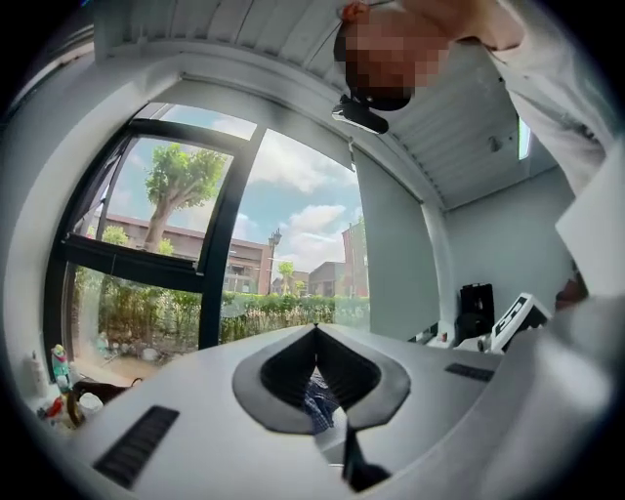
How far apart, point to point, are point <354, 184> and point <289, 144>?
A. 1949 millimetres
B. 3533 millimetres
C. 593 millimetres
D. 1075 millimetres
C
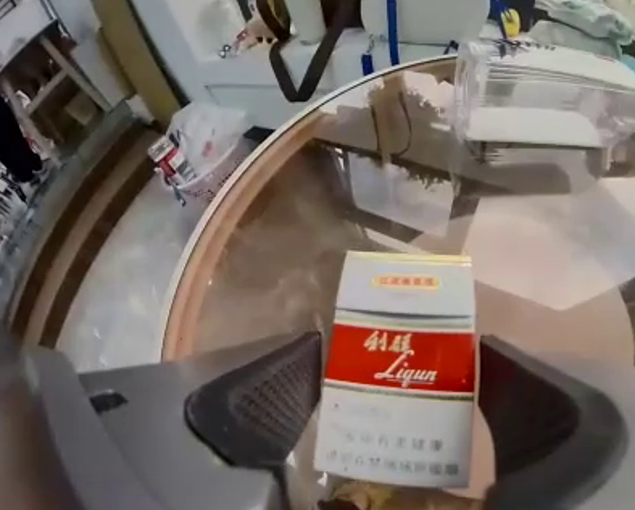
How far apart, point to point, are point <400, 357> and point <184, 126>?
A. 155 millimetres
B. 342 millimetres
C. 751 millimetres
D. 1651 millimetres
C
